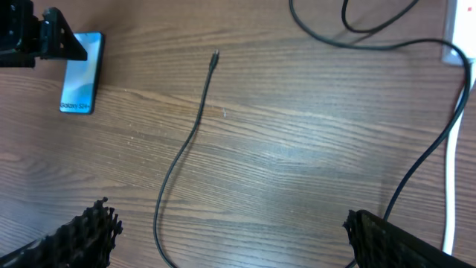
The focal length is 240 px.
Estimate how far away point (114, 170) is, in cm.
41.8
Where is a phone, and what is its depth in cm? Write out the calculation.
Pixel: (82, 77)
Endpoints: (75, 113), (89, 32)
Apparent size = √((89 − 75)² + (113 − 32)²) = 82 px
Real size ≈ 15.7 cm
Distance from the camera = focal length × real size ÷ apparent size = 240 × 15.7 ÷ 82 = 46.0 cm
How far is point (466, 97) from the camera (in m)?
0.294
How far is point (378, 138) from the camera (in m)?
0.321
